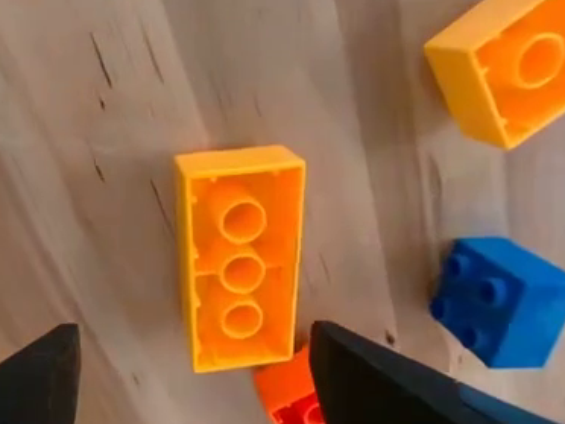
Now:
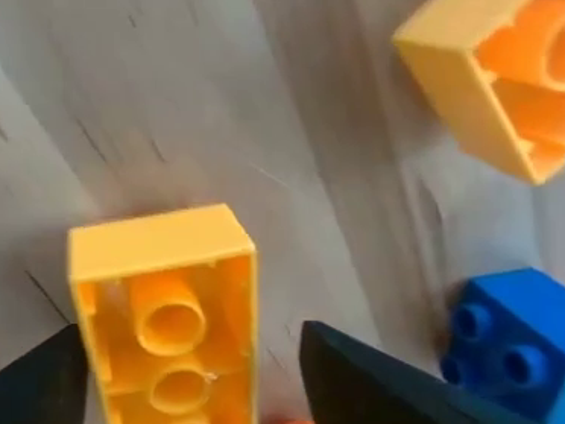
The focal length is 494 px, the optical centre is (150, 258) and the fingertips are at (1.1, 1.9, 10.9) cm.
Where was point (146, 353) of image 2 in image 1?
[224, 239]
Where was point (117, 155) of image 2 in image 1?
[230, 104]
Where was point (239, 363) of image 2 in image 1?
[286, 259]
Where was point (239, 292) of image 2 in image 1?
[292, 198]
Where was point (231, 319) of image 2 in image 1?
[284, 221]
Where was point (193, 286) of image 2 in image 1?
[261, 191]
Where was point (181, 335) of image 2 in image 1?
[249, 228]
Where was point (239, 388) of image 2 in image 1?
[284, 279]
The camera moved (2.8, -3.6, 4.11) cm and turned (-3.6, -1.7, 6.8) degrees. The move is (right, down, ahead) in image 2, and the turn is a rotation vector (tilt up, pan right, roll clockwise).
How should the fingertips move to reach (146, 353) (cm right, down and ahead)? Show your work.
Match in image 1: (224, 239)
Lens distortion: small
Without the rotation = (224, 239) rotated by (3.6, 1.7, -6.8) degrees = (235, 198)
Disparity in y = 198 − 353 = -155 px
Pixels from centre = 198 − 258 = -60 px
Depth = (focal length × move down − pixels from centre × move ahead) ÷ disparity = (494 × (-3.6) − (-60) × 4.11) ÷ (-155) = (-1778.4 − (-246.6)) ÷ (-155) = -1531.8 ÷ (-155) = 9.9 cm
Right of the camera = (x − centre x) × depth ÷ focal length = (146 − 150) × 9.9 ÷ 494 = -0.1 cm
Down from the camera = (y − centre y) × depth ÷ focal length = (353 − 258) × 9.9 ÷ 494 = 1.9 cm
Offset = (right, down, depth) − fingertips = (-0.1, 1.9, 9.9) − (1.1, 1.9, 10.9) = (-1.2, 0.0, -1.0) cm
Would closing now pinch that exact spot? yes
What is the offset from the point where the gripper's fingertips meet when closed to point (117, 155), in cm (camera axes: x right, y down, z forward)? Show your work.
Match in image 1: (230, 104)
Lens distortion: small
Without the rotation = (230, 104) rotated by (3.6, 1.7, -6.8) degrees = (226, 59)
Disparity in x = 226 − 117 = 109 px
Pixels from centre = 226 − 150 = 76 px
Depth = (focal length × move right − pixels from centre × move ahead) ÷ disparity = (494 × 2.8 − 76 × 4.11) ÷ 109 = (1383.2 − 312.36) ÷ 109 = 1070.84 ÷ 109 = 9.8 cm
Right of the camera = (x − centre x) × depth ÷ focal length = (117 − 150) × 9.8 ÷ 494 = -0.7 cm
Down from the camera = (y − centre y) × depth ÷ focal length = (155 − 258) × 9.8 ÷ 494 = -2.0 cm
Offset = (right, down, depth) − fingertips = (-0.7, -2.0, 9.8) − (1.1, 1.9, 10.9) = (-1.8, -3.9, -1.1) cm
Would closing now pinch that exact spot? no
